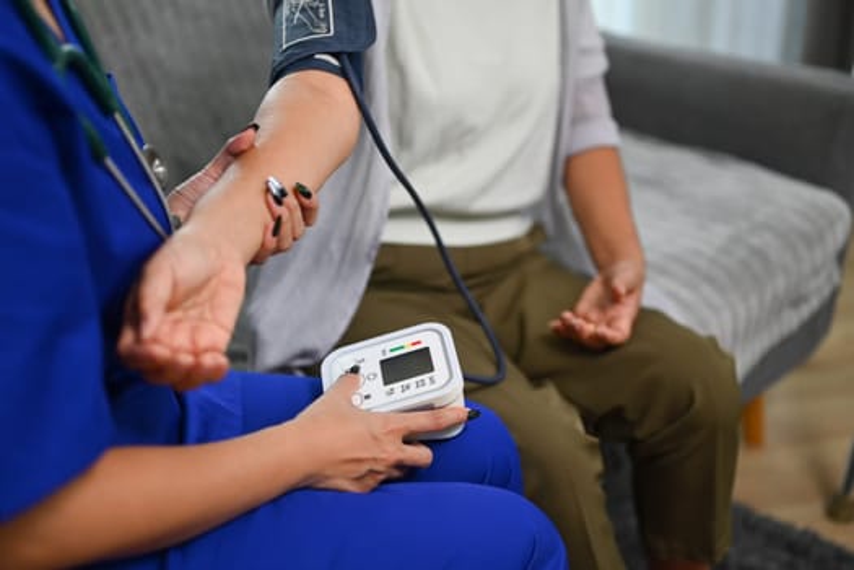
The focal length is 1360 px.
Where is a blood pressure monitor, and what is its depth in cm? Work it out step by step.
Location: (402, 372)
Opposite edges: (322, 363), (462, 378)
Size in pixels = sqrt((462 - 322)**2 + (378 - 363)**2) = 141 px
Physical size ~ 13.0 cm
Distance = focal length * physical size / size in pixels = 1360 * 13.0 / 141 = 125.4 cm
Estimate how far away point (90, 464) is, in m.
0.958
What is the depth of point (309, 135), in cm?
123.1
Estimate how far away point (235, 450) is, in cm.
106.6
